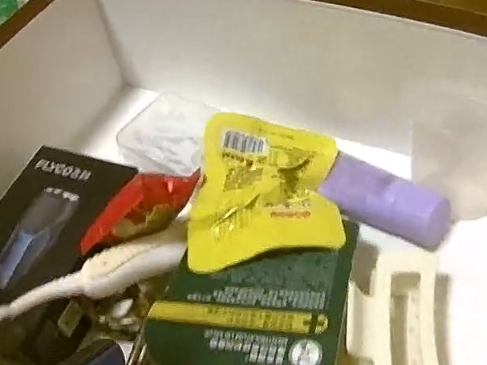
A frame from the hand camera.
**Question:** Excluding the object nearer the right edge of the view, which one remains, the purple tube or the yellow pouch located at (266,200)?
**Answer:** the yellow pouch

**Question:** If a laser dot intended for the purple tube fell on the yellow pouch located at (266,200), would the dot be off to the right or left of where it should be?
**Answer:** left

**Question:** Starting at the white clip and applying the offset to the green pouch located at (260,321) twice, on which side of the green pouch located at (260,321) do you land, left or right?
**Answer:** left

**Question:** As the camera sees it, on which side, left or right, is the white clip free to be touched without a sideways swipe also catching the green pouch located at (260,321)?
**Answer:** right

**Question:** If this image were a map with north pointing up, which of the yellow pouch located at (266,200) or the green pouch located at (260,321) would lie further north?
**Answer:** the yellow pouch

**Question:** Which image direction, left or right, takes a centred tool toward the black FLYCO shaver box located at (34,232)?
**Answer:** left

